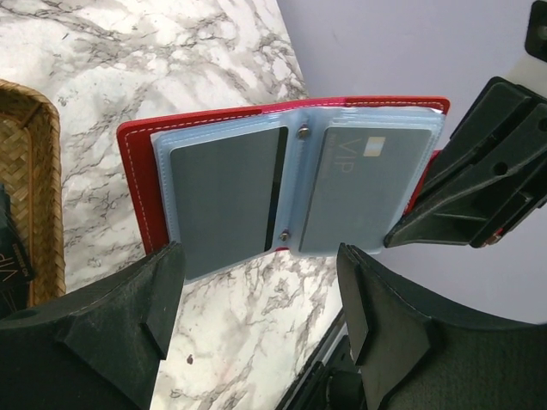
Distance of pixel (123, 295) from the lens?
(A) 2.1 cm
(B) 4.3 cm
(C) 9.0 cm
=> (C) 9.0 cm
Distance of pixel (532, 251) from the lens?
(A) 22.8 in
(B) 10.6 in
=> (A) 22.8 in
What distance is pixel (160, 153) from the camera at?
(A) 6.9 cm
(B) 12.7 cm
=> (B) 12.7 cm
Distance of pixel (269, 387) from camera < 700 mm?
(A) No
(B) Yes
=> (B) Yes
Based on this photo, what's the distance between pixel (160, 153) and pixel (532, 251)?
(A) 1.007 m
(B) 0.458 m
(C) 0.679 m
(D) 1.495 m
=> (C) 0.679 m
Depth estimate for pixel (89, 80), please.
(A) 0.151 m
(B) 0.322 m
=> (B) 0.322 m
